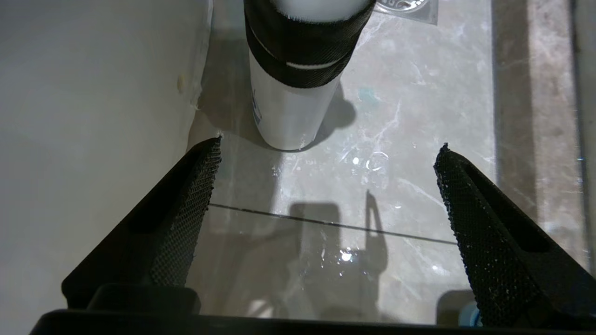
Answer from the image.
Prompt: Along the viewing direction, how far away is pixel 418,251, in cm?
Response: ~26.0 cm.

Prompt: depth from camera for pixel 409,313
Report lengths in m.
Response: ~0.250 m.

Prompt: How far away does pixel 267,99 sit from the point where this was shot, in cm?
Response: ~18.6 cm.

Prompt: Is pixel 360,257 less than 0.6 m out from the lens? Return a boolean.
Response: True

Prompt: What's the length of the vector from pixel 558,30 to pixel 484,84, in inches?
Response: ~2.7 in.

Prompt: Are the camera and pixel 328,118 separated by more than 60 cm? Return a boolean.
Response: False

